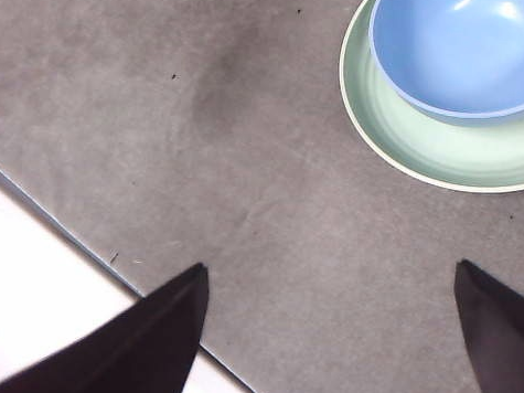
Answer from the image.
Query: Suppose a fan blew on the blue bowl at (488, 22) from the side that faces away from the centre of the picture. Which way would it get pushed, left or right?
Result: left
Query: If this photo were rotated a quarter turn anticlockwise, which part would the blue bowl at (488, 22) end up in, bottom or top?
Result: top
